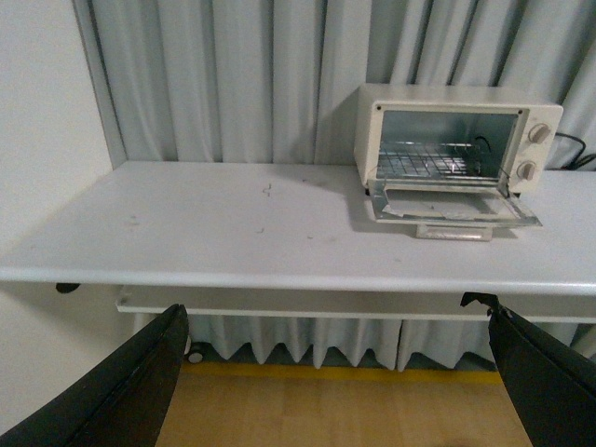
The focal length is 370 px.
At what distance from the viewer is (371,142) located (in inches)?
26.76

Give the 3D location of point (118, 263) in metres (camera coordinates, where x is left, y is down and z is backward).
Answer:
(0.266, 0.051, -0.551)

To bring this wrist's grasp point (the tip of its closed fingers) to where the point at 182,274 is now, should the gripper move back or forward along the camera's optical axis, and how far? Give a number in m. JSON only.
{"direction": "forward", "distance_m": 0.438}

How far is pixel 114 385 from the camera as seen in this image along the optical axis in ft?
0.23

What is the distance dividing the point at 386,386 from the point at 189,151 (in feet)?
3.00

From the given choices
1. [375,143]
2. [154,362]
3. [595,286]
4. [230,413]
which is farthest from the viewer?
[230,413]

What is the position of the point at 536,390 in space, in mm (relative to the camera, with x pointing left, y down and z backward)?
(-54, 36, -83)

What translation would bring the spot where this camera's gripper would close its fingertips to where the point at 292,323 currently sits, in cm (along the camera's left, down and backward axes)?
(2.3, 26.3, -101.6)

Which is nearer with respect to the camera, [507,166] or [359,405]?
[507,166]

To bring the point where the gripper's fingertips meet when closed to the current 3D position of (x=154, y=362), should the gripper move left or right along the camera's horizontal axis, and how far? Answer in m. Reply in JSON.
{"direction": "left", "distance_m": 0.041}

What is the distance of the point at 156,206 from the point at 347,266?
1.297 ft

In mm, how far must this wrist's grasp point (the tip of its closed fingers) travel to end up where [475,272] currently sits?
518

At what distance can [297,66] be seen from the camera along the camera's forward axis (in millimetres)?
775

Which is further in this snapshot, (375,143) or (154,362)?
(375,143)

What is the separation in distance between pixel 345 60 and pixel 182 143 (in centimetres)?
41.2

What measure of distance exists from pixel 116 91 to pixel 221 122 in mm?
232

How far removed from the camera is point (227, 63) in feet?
2.55

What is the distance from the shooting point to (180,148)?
2.873 ft

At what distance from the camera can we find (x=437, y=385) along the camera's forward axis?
3.857 ft

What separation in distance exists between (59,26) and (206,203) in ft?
1.35

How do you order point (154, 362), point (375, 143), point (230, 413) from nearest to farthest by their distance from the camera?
1. point (154, 362)
2. point (375, 143)
3. point (230, 413)

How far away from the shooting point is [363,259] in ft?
1.88

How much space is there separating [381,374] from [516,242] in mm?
744

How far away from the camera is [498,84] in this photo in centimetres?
78.2

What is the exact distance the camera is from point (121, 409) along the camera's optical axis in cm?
7.0

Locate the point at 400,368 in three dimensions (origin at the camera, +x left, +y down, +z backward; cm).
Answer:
(-33.0, 44.6, -118.5)
